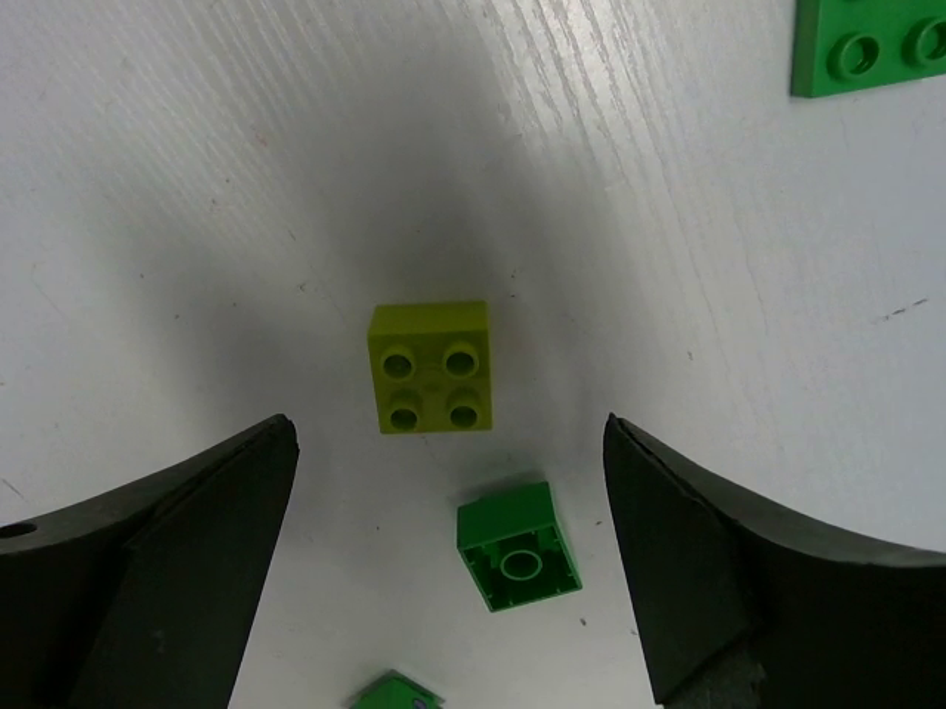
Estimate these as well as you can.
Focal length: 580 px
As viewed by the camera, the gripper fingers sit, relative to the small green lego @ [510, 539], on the left.
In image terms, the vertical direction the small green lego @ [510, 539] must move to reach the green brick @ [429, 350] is up.
